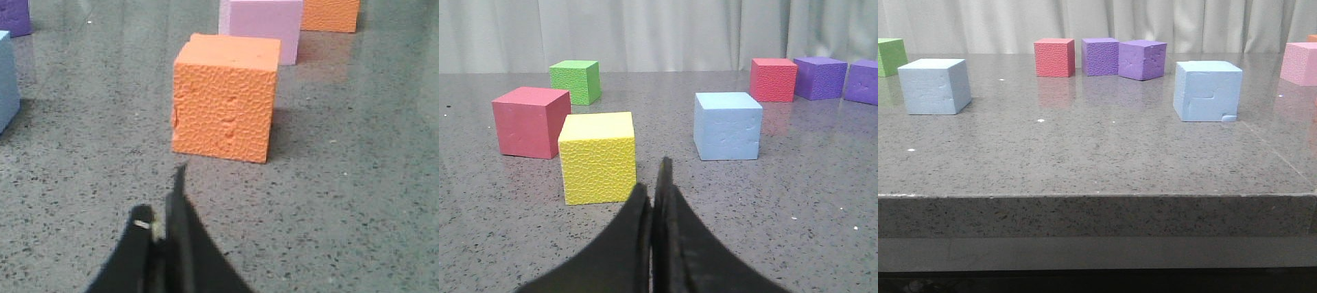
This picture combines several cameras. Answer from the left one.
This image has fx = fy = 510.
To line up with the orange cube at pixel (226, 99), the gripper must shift right.
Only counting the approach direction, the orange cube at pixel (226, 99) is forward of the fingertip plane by 18.1 cm.
